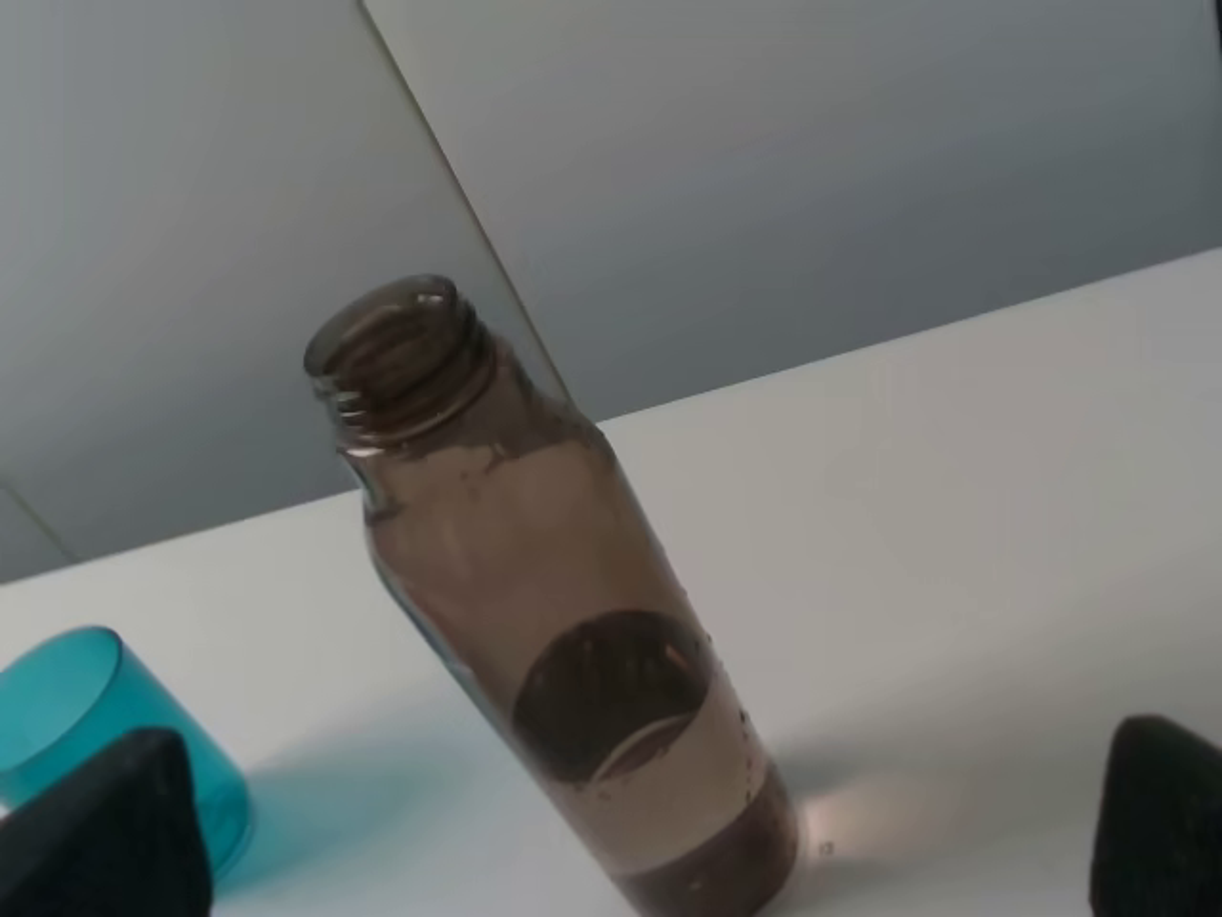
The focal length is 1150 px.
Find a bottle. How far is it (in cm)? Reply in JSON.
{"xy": [506, 530], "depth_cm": 26.3}
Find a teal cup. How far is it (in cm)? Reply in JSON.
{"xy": [79, 688], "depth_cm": 44.4}
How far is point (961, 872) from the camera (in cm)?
32.5
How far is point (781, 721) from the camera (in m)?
0.396
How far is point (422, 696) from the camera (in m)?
0.478
